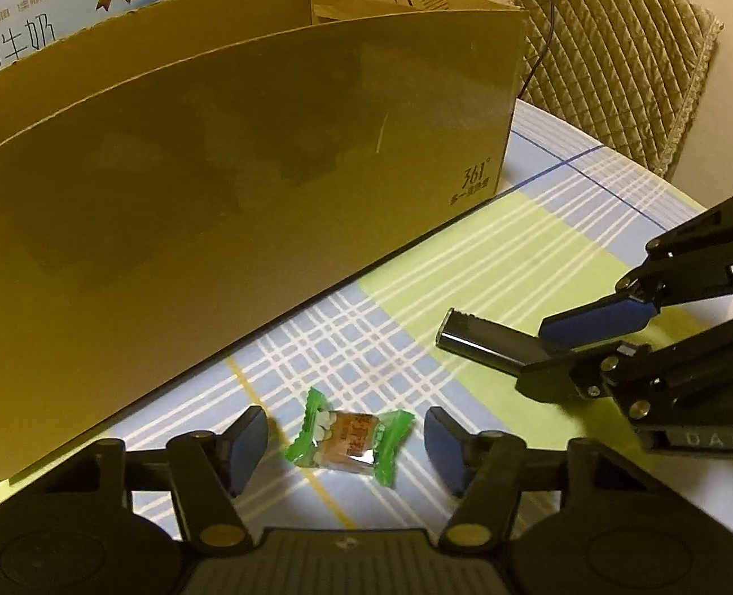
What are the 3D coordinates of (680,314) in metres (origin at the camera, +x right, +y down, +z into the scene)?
(0.192, 0.008, 0.205)

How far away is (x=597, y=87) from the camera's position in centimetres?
62.9

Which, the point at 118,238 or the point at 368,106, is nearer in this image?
the point at 118,238

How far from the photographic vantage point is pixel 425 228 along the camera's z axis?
0.231 meters

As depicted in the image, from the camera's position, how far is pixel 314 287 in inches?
7.83

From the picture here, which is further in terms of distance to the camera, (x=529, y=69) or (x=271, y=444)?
(x=529, y=69)

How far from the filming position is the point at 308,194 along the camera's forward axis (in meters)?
0.158

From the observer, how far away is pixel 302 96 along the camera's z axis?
0.126 meters

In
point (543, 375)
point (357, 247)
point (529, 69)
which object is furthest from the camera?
point (529, 69)

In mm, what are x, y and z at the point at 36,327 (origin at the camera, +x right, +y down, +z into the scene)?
(-108, 9, 107)

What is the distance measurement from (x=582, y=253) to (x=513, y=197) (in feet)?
0.207

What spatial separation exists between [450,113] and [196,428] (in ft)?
0.593

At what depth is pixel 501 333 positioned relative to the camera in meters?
0.183

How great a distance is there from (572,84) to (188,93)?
80.4 cm

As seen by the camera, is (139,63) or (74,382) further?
(139,63)

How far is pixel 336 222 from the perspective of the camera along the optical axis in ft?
0.587

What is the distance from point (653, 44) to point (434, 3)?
602 millimetres

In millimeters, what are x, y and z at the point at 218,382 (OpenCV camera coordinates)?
(-66, 38, 177)

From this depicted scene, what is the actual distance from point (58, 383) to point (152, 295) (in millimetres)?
52

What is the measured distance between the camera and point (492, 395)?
174mm

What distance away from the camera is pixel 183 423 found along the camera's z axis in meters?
0.162

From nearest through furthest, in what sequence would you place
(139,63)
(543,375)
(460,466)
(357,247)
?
(460,466) < (543,375) < (357,247) < (139,63)

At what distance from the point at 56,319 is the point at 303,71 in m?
0.114
